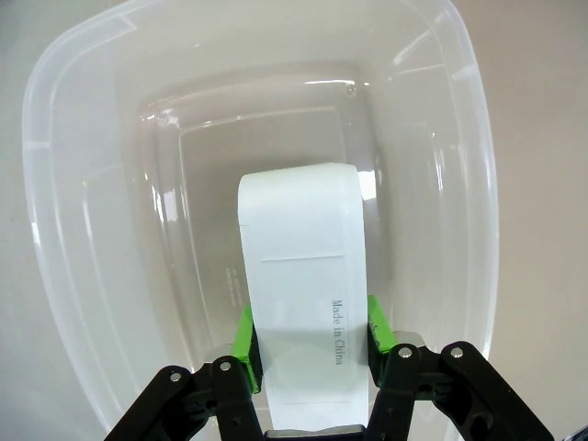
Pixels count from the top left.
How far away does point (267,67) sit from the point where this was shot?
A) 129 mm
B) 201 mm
B) 201 mm
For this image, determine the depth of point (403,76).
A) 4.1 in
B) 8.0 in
B) 8.0 in
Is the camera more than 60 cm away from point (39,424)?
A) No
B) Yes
A) No
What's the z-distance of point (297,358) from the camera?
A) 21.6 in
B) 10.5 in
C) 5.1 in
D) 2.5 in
C) 5.1 in
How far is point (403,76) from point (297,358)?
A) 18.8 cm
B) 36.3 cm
A) 18.8 cm
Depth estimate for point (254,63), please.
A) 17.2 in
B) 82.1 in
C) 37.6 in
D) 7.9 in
D) 7.9 in
